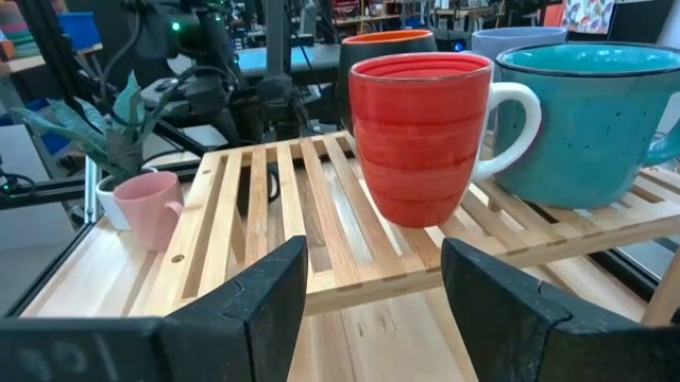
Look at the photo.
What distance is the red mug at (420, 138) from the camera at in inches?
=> 7.9 inches.
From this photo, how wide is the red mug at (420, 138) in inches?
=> 4.7 inches.
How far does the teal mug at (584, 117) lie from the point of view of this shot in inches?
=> 8.4 inches.
